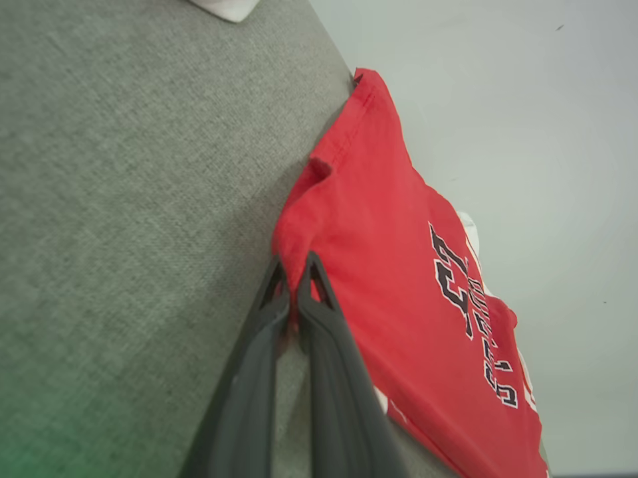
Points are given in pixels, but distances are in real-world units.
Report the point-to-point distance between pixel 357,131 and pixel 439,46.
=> 362 mm
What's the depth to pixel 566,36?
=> 428 mm
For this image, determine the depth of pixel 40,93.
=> 66 mm
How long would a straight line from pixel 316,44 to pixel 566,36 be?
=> 403 mm
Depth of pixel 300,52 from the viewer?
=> 194 mm
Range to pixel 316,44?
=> 223 mm
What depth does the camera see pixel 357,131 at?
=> 193 mm
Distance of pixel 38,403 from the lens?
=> 56 mm
